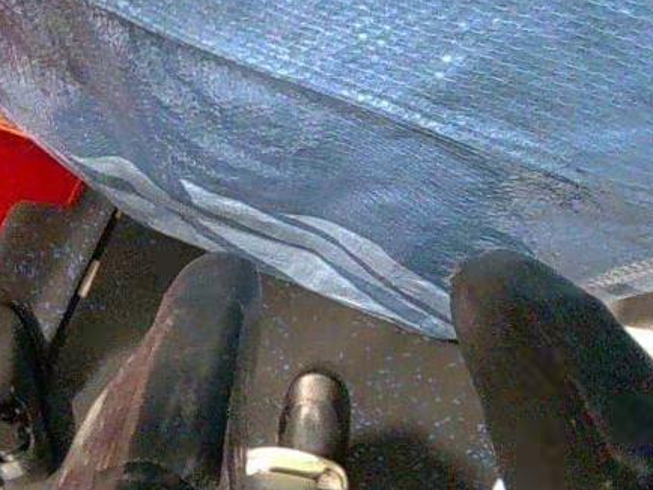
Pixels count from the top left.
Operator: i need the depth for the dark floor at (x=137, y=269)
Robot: roughly 65.5cm
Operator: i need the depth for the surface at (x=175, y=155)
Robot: roughly 24.7cm
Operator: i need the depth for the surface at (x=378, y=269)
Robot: roughly 30.4cm
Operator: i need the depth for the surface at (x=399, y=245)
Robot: roughly 25.1cm
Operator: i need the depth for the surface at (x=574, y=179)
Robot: roughly 16.0cm
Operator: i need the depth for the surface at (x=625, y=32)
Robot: roughly 11.6cm
